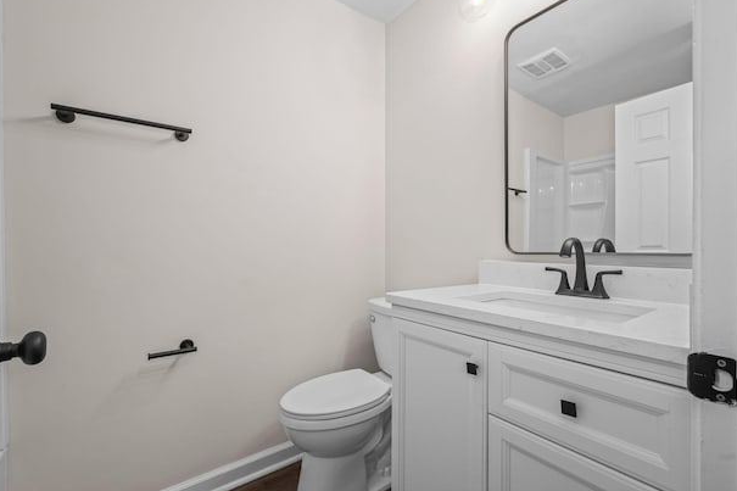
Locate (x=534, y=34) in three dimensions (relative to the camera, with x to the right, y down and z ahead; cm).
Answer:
(65, -82, 129)

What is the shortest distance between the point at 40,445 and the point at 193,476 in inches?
21.1

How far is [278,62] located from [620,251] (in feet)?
5.40

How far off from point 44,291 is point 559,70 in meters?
1.99

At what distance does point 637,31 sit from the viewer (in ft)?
3.41

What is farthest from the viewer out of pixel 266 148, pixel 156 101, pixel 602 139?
pixel 266 148

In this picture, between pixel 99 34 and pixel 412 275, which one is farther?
pixel 412 275

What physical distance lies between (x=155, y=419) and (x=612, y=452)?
1.49 meters

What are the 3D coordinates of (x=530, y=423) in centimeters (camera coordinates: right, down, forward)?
(36, 40, 74)

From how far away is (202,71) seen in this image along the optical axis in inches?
55.8

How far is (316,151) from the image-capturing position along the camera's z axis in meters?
1.74

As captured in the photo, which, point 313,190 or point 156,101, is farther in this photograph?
point 313,190

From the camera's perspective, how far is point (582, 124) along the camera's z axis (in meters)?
1.17

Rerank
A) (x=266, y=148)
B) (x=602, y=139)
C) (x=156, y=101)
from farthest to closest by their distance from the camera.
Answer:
(x=266, y=148)
(x=156, y=101)
(x=602, y=139)

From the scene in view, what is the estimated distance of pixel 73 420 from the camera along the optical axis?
3.84 feet

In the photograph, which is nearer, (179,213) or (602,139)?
(602,139)

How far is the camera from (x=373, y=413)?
131cm

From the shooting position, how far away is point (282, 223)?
1636 millimetres

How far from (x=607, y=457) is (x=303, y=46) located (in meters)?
1.95

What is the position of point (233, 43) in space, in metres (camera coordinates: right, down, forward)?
(-0.60, -0.90, 1.49)

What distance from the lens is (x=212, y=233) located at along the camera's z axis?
1.44 metres

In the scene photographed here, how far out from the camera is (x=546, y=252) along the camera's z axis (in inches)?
49.5

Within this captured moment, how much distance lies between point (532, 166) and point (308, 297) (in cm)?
120
